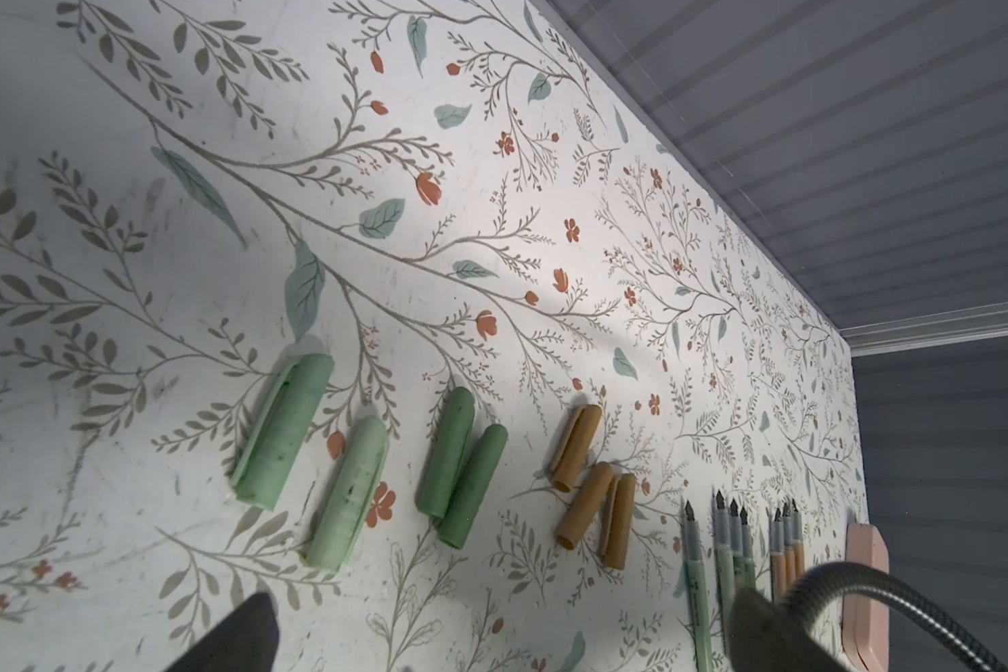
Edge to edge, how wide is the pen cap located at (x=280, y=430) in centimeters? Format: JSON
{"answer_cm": 1.9}

